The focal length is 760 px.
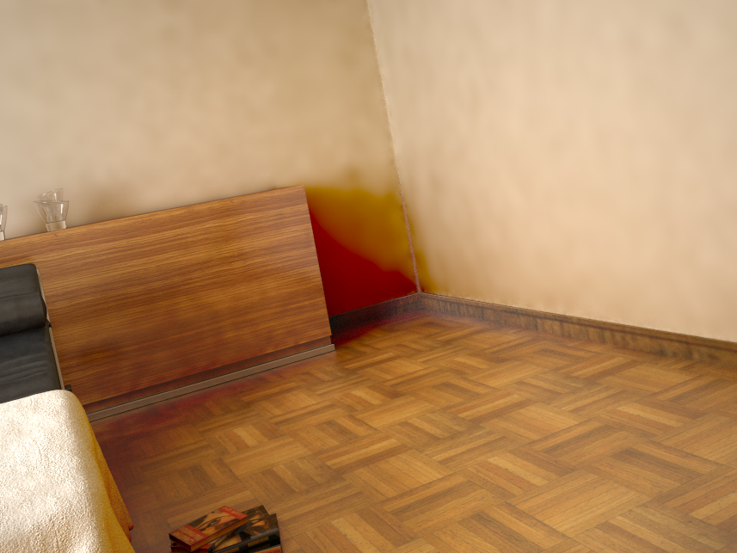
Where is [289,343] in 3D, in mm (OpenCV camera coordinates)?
(-408, 342, 3992)

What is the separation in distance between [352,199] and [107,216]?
1.41 m

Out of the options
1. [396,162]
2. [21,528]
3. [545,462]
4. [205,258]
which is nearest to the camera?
[21,528]

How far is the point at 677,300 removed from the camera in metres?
2.91

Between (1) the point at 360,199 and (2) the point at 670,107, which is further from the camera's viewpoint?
(1) the point at 360,199

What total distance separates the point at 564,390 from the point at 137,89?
268 cm

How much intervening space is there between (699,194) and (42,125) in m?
3.10

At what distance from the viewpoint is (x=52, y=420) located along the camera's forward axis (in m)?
1.86

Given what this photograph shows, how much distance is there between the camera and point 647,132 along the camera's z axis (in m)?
2.82

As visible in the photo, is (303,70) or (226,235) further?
(303,70)

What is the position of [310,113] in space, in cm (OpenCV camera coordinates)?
(-34, -96, 442)

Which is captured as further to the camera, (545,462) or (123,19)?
(123,19)

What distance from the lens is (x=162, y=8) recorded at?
4026 millimetres

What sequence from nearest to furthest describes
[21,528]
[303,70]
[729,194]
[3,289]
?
[21,528] < [729,194] < [3,289] < [303,70]

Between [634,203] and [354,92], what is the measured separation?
6.88ft

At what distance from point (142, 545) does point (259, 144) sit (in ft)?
8.37

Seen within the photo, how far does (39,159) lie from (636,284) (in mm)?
2922

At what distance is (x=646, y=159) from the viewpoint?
286 cm

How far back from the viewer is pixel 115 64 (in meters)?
3.95

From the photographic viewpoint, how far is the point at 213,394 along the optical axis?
146 inches

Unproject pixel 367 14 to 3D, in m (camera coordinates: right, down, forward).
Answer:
(-0.01, -1.61, 4.54)

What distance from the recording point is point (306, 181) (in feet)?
14.6

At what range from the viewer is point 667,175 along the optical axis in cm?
279
